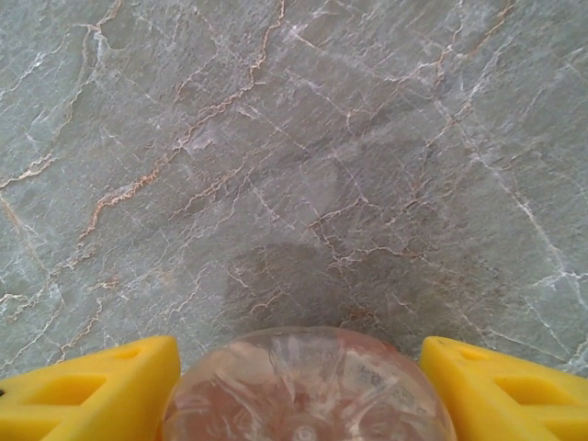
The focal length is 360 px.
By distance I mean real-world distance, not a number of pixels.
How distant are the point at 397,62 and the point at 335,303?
70 mm

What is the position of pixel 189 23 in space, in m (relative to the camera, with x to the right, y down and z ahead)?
(-0.033, -0.059, 0.108)

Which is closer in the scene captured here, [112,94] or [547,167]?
[547,167]

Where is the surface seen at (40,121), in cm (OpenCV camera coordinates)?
(-8.9, -3.3, 12.3)

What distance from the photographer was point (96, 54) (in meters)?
0.116

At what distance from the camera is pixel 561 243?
9.1cm

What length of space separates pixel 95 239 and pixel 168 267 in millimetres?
29

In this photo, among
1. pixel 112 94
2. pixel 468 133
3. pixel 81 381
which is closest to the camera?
pixel 81 381

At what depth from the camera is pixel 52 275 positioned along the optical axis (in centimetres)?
12.8

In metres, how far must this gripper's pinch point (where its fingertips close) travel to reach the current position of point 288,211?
0.039

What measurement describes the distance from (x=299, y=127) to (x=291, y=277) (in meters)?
0.045

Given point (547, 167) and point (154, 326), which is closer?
point (547, 167)

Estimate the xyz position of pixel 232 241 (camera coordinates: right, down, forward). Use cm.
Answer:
(-2.0, 0.7, 11.2)

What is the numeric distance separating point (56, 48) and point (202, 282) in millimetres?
92

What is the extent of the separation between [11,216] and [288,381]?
124 millimetres

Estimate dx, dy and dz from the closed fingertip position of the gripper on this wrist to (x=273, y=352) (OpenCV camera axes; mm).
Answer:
(-5, -8, -22)

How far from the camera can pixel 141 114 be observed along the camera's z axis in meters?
0.114

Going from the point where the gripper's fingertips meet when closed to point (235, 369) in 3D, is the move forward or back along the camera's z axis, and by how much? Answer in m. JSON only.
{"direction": "back", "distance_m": 0.023}

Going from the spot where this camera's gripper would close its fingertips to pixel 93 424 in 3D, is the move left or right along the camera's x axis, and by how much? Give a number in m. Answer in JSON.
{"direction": "left", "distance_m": 0.033}

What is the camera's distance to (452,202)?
9.6 centimetres

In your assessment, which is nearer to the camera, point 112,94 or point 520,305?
point 520,305

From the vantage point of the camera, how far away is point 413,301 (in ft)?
0.332

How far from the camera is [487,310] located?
0.318 ft

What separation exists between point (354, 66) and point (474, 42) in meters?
0.031

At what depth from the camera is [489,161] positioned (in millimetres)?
93

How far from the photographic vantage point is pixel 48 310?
0.130 meters

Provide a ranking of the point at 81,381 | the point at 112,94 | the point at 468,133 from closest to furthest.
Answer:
the point at 81,381, the point at 468,133, the point at 112,94
